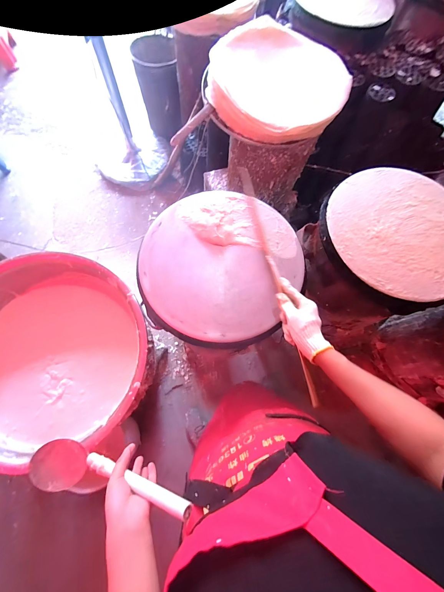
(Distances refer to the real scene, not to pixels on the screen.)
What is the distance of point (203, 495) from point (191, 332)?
27.1 centimetres

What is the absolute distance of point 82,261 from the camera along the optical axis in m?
0.678

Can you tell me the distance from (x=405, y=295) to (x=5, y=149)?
2.342 m

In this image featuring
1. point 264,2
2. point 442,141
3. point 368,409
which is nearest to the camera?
point 368,409

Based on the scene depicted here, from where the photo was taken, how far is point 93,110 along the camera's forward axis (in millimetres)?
1767

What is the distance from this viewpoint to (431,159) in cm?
124.8

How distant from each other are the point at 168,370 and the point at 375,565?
3.850 feet

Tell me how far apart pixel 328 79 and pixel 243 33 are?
0.275 meters

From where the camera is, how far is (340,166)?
1214 mm

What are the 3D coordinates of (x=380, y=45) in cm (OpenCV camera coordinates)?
(63.4, -99.9, 101.5)

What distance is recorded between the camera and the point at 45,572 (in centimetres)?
100.0

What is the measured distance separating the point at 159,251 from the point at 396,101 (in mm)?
1075

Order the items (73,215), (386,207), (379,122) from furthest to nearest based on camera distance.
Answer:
1. (73,215)
2. (379,122)
3. (386,207)

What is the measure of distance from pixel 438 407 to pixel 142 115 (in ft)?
7.060

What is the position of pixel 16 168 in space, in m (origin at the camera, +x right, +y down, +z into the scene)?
(-1.301, -0.807, 1.612)

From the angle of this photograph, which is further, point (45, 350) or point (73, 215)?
point (73, 215)

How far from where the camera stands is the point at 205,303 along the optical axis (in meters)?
0.557

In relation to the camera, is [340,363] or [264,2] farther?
[264,2]

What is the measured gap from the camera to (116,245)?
148.1 cm

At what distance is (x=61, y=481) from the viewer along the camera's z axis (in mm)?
465

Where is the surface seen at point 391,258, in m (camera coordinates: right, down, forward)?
(0.407, -0.091, 0.611)

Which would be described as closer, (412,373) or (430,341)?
(430,341)

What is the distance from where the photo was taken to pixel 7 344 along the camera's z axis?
0.723 m
